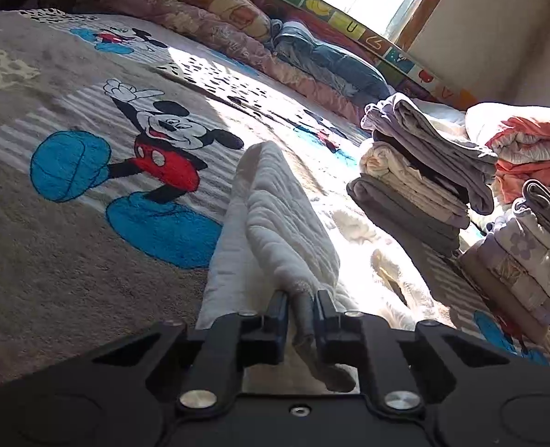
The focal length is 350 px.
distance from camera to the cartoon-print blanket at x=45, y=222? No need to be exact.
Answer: Roughly 21cm.
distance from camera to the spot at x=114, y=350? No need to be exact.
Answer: Roughly 8cm.
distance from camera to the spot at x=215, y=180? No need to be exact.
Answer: Roughly 38cm.
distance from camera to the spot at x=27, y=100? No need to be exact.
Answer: Roughly 31cm.
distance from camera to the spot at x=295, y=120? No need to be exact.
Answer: Roughly 83cm.
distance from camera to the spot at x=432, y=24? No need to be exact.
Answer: Roughly 150cm.
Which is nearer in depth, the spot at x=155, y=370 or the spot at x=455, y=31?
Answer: The spot at x=155, y=370.
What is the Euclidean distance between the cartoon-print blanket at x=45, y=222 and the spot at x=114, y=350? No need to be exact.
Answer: Roughly 19cm.
